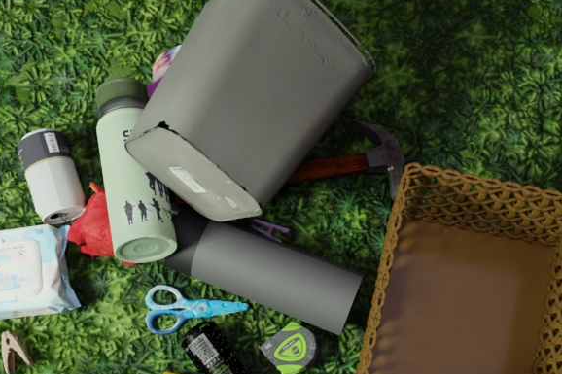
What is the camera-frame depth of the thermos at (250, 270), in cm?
111.4
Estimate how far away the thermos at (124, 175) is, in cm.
109.8
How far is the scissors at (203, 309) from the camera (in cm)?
114.9
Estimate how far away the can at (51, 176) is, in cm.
116.4
